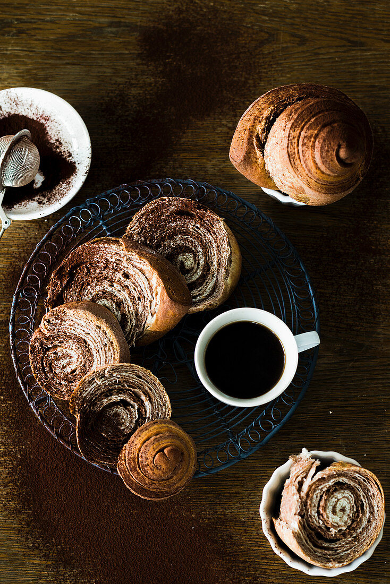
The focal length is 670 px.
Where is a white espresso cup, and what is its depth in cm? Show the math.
Pixel: (277, 329)
Opposite edges: (194, 361), (319, 341)
Apparent size = √((319 - 194)² + (361 - 341)²) = 127 px
Real size ≈ 9.7 cm
Depth = focal length · real size / apparent size = 670 · 9.7 / 127 = 51.2 cm
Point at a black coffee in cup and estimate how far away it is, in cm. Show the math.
Pixel: (244, 359)
Opposite edges: (204, 360), (284, 359)
Apparent size = √((284 - 204)² + (360 - 359)²) = 80 px
Real size ≈ 6.4 cm
Depth = focal length · real size / apparent size = 670 · 6.4 / 80 = 53.6 cm
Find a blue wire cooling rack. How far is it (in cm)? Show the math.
Pixel: (178, 346)
Opposite edges: (30, 258), (311, 375)
Apparent size = √((311 - 30)² + (375 - 258)²) = 304 px
Real size ≈ 26.4 cm
Depth = focal length · real size / apparent size = 670 · 26.4 / 304 = 58.2 cm
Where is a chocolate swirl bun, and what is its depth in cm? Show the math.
Pixel: (124, 286)
Opposite edges: (60, 264), (187, 309)
Apparent size = √((187 - 60)² + (309 - 264)²) = 135 px
Real size ≈ 10.7 cm
Depth = focal length · real size / apparent size = 670 · 10.7 / 135 = 53.1 cm
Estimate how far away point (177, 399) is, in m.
0.581
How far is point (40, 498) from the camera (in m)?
0.588
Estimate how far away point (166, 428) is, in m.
0.491
